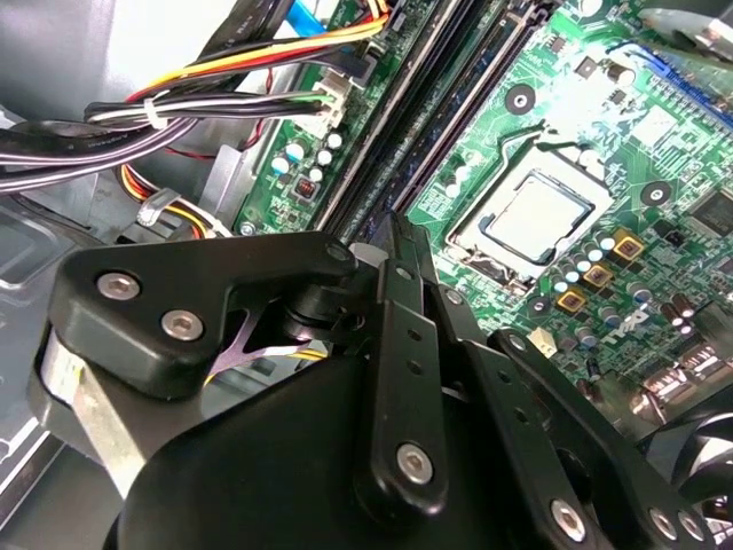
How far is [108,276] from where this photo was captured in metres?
0.076

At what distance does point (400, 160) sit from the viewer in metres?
0.193

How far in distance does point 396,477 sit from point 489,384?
0.036 meters

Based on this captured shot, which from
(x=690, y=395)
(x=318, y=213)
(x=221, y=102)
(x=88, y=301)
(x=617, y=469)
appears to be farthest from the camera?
(x=690, y=395)

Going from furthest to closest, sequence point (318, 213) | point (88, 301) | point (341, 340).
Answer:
point (318, 213)
point (341, 340)
point (88, 301)

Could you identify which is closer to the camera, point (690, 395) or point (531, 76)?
point (531, 76)

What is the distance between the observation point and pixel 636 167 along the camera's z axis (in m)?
0.192

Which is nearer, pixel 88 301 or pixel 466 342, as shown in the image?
pixel 88 301

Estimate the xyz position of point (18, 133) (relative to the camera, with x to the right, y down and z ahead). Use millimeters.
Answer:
(-103, -41, 133)

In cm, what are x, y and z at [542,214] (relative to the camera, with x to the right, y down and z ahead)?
(7.9, -2.5, 20.3)

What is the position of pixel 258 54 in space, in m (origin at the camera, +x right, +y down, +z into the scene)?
(-0.032, -0.065, 0.135)

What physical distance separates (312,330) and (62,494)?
169 mm

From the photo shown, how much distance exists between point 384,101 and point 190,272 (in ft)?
0.403

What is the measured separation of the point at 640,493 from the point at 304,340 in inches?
3.05

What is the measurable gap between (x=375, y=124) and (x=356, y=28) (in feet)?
0.142

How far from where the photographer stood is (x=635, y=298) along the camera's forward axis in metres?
0.217

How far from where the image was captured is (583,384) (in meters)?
0.258

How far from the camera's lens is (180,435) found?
0.206 ft

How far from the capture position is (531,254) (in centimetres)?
21.5

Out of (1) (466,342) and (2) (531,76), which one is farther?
(2) (531,76)

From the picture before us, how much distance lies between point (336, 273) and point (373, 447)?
0.054 meters

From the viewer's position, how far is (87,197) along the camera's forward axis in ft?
0.594

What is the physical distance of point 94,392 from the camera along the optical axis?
0.233 ft
